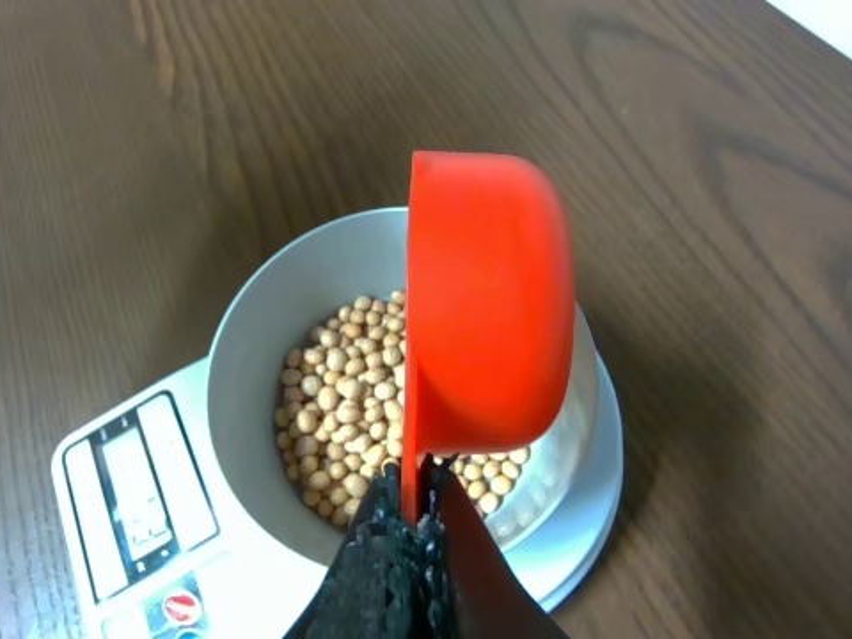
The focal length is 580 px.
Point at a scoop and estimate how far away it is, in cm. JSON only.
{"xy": [492, 299], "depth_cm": 9.1}
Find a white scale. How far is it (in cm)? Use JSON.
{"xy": [183, 574], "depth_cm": 21.7}
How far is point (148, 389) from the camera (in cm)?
25.2
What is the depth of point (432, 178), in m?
0.103
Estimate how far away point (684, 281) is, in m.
0.272
